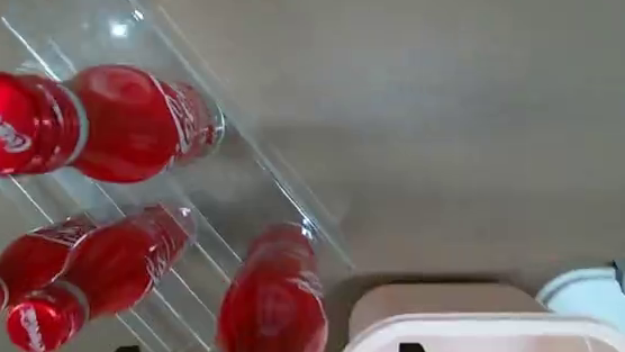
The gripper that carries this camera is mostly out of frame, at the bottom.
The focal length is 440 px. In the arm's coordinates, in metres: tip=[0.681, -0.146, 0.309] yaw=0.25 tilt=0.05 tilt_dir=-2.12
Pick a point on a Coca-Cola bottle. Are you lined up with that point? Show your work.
Coca-Cola bottle: at (269, 340)
Spot straight below the gripper: (274, 346)
Error right in the image ≈ -0.002 m
Error up in the image ≈ 0.001 m
Image right, in the arm's axes = (cos(yaw), sin(yaw)) = (cos(0.25), sin(0.25)) = (0.969, 0.247)
Image up, in the arm's axes = (-sin(yaw), cos(yaw)) = (-0.247, 0.969)
Move = error right · image right + error up · image up = -0.002 · (0.969, 0.247) + 0.001 · (-0.247, 0.969) = (-0.002, 0.000) m
New position = tip + move = (0.681, -0.146) + (-0.002, 0.000) = (0.679, -0.146) m
Distance to move = √((-0.002)² + 0.000²) = 0.002 m
Lined up (within 0.02 m)? 0.002 < 0.02, so yes
